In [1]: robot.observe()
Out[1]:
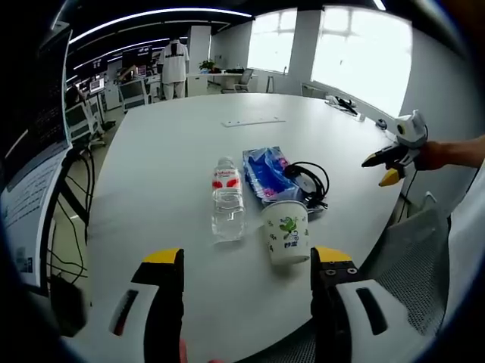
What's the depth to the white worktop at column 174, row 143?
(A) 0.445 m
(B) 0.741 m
(A) 0.445 m
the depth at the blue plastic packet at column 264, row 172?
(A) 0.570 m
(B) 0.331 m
(B) 0.331 m
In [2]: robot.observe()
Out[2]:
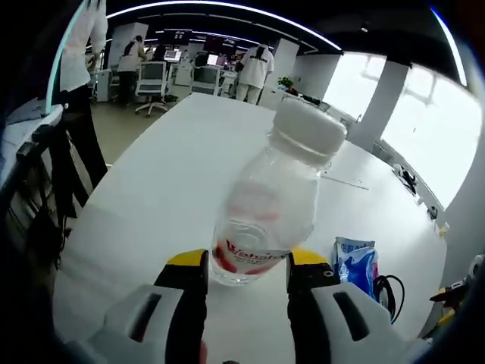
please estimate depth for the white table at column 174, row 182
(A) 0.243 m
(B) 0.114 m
(A) 0.243 m
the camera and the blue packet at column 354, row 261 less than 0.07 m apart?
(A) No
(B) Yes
(A) No
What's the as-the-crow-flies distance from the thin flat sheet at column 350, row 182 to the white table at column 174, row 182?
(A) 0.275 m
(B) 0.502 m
(B) 0.502 m
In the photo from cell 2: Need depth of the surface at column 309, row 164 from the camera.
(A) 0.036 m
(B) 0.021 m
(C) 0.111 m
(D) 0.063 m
(D) 0.063 m
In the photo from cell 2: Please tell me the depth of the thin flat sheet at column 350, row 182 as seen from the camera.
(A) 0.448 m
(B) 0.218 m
(A) 0.448 m
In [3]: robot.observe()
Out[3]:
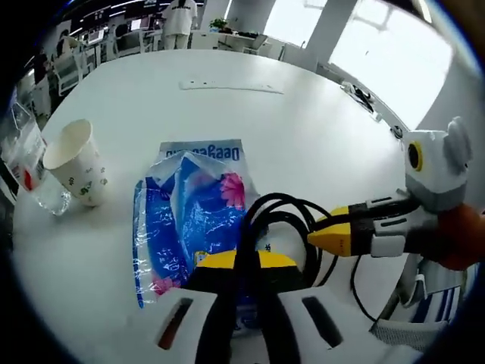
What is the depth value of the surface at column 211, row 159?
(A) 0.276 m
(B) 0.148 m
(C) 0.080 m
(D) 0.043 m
(B) 0.148 m
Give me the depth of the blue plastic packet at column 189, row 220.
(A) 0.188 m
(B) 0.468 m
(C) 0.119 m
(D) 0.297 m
(C) 0.119 m
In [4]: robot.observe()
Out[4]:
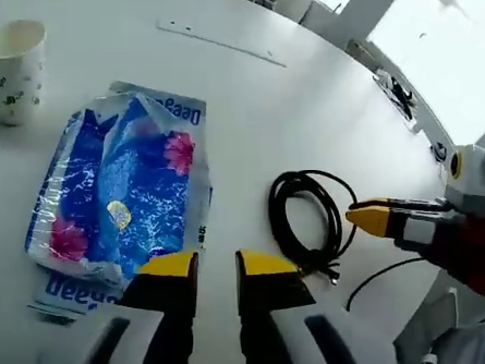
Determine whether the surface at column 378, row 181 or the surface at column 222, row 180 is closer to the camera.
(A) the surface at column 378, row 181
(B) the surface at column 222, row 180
(B) the surface at column 222, row 180
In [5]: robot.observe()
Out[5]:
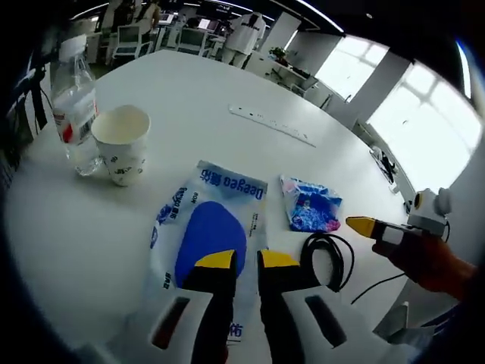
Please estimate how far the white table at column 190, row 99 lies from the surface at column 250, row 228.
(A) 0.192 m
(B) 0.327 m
(B) 0.327 m
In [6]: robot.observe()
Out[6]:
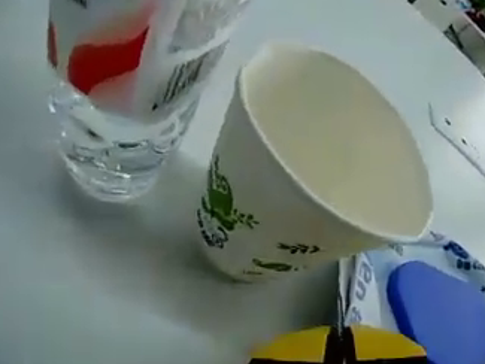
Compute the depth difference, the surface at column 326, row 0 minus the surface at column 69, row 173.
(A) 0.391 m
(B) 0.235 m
(B) 0.235 m
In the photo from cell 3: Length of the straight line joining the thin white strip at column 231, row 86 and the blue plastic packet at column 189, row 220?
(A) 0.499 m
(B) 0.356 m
(B) 0.356 m
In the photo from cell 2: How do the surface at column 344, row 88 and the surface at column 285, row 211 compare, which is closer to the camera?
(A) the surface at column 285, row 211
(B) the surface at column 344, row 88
(A) the surface at column 285, row 211
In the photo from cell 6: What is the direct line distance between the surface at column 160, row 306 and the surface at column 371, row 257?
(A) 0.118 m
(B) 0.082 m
(A) 0.118 m
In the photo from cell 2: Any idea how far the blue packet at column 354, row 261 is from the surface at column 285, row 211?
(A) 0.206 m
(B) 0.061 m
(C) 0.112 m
(A) 0.206 m
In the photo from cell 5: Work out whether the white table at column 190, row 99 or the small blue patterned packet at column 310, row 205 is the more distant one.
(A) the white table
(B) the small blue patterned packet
(A) the white table
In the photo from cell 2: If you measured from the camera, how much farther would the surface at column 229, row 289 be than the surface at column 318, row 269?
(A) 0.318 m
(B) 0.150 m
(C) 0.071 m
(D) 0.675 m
(C) 0.071 m
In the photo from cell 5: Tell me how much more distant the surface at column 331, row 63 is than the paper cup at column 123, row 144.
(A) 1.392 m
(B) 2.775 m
(B) 2.775 m
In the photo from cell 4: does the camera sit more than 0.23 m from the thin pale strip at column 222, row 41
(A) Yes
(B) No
(A) Yes
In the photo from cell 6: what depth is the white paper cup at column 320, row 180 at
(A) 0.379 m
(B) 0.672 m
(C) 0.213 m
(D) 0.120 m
(D) 0.120 m
